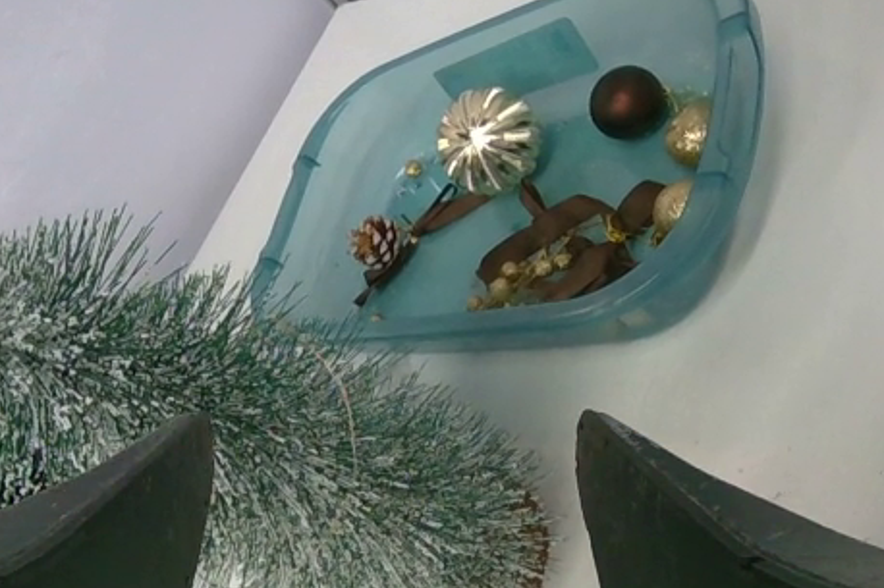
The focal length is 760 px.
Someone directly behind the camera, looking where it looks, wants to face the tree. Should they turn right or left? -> Left.
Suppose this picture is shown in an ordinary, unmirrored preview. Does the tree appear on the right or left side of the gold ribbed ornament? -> Left.
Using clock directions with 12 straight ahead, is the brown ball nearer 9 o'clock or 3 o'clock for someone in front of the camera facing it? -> 9 o'clock.
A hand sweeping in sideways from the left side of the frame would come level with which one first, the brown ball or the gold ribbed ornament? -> The gold ribbed ornament.
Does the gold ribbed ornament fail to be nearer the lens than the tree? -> Yes.
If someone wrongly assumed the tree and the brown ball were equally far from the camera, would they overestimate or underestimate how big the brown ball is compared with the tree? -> Underestimate.
